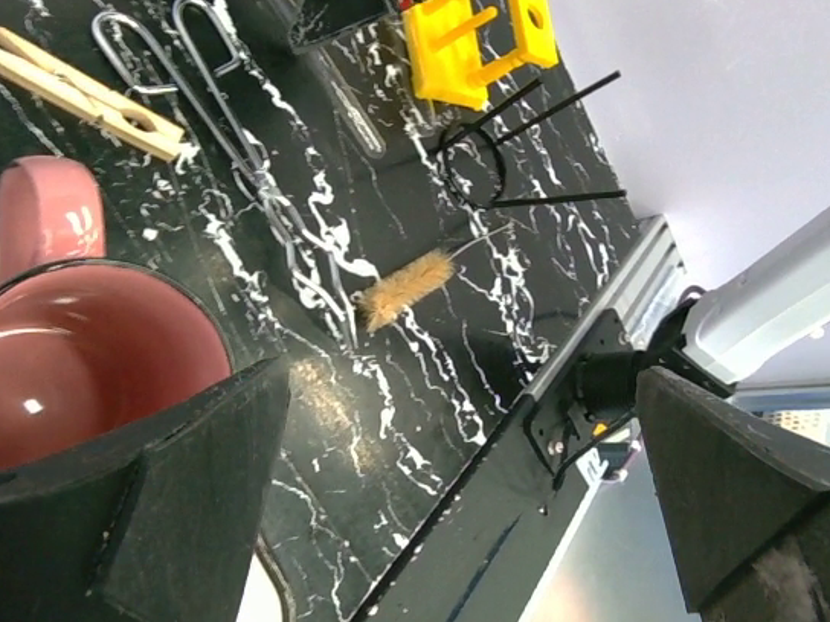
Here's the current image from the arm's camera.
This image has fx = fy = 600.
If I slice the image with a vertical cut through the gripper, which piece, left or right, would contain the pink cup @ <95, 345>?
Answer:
Left.
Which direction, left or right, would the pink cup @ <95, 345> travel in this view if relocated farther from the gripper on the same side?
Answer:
Left.
